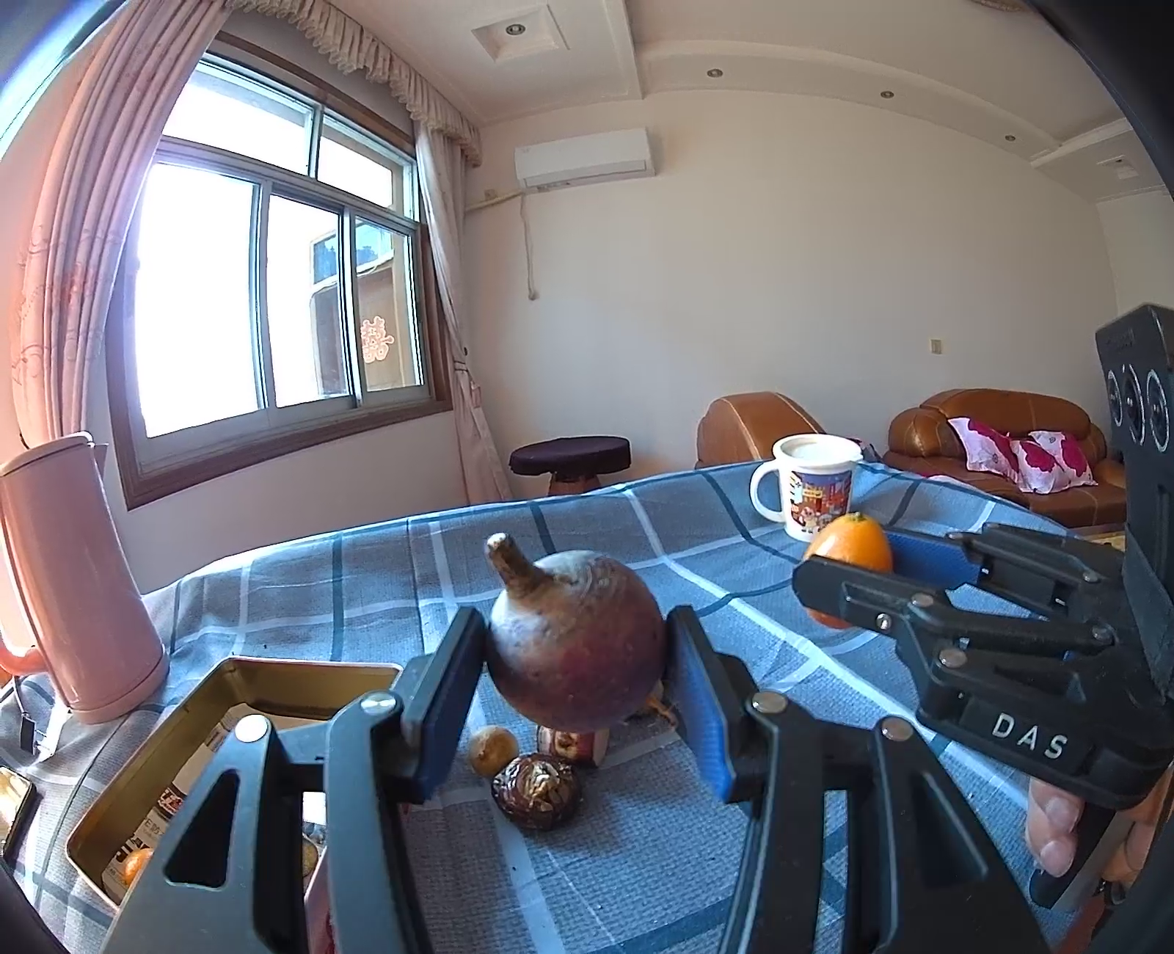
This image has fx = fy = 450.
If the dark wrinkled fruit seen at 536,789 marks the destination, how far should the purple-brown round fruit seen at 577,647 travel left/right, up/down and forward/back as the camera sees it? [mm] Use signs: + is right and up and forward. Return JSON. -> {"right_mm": -17, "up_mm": -91, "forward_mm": 68}
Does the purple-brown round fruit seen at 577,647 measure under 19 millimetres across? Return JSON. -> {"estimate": false}
